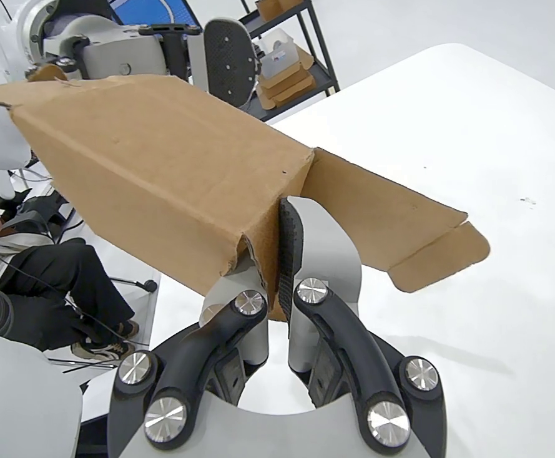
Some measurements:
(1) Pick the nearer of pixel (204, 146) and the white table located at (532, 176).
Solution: pixel (204, 146)
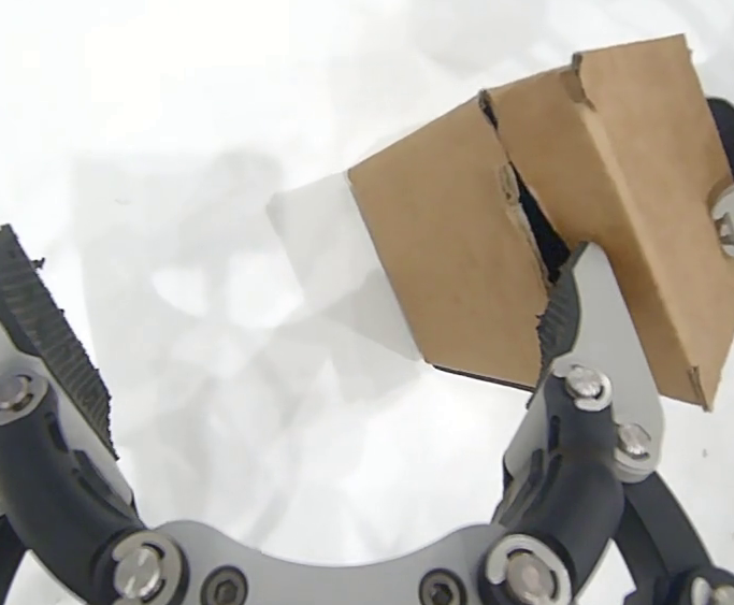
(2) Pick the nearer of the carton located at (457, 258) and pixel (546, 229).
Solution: pixel (546, 229)
